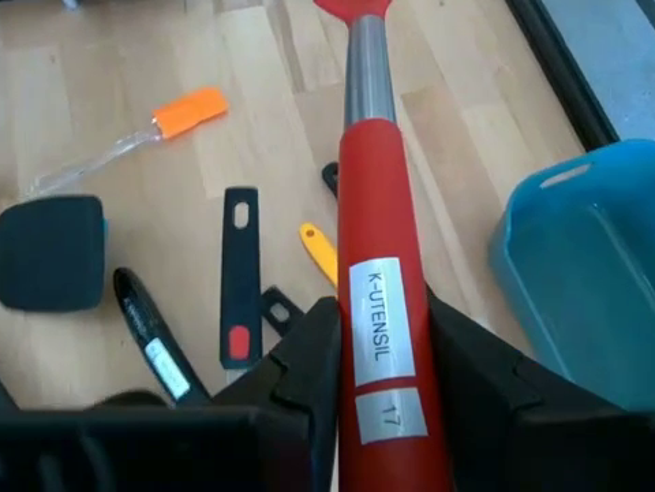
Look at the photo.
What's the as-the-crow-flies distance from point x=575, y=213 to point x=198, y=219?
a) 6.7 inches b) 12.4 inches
b
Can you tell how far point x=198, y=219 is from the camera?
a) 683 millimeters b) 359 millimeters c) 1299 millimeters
b
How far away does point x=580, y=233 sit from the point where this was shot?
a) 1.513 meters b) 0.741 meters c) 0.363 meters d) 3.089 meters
c
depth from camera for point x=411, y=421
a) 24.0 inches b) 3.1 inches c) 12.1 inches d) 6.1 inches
b
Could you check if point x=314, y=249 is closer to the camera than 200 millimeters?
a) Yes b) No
b
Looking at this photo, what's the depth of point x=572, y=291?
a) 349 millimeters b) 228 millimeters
a
